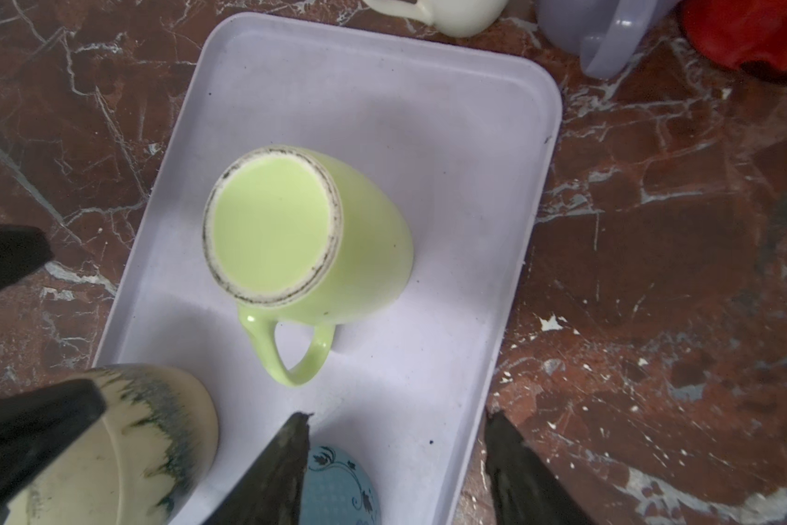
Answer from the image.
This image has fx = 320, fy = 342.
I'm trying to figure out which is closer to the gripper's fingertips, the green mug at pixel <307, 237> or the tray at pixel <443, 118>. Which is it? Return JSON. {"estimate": "green mug"}
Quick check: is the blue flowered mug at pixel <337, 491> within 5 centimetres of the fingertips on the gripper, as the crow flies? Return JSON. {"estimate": false}
